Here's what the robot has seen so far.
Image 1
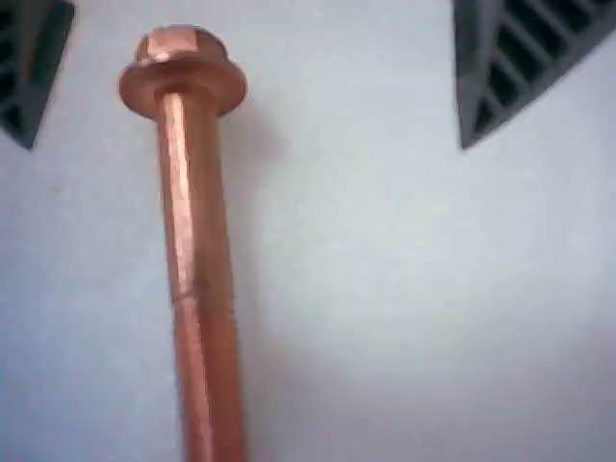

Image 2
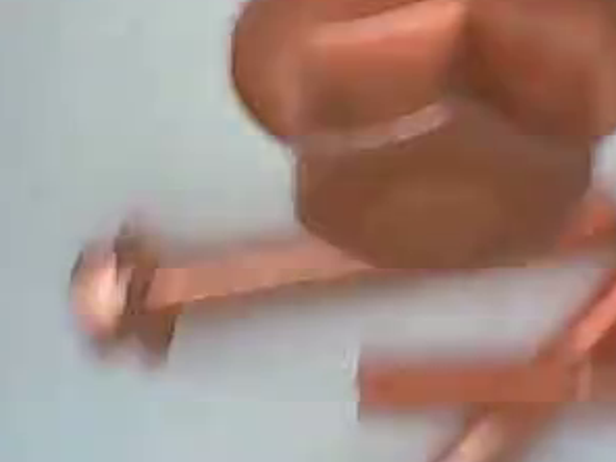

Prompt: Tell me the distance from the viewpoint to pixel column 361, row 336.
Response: ~10.7 inches

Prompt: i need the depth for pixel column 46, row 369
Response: ~9.7 inches

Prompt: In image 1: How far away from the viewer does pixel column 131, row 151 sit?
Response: ~5.7 inches

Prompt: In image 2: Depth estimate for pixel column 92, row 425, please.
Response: ~9.7 inches

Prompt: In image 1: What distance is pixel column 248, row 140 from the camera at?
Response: ~5.6 inches

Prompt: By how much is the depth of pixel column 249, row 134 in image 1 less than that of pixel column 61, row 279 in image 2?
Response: 4.3 inches

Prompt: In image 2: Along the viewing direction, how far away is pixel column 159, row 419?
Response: ~9.9 inches

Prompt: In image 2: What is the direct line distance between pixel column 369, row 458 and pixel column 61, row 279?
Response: ~3.8 inches

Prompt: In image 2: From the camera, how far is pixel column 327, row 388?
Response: ~10.5 inches

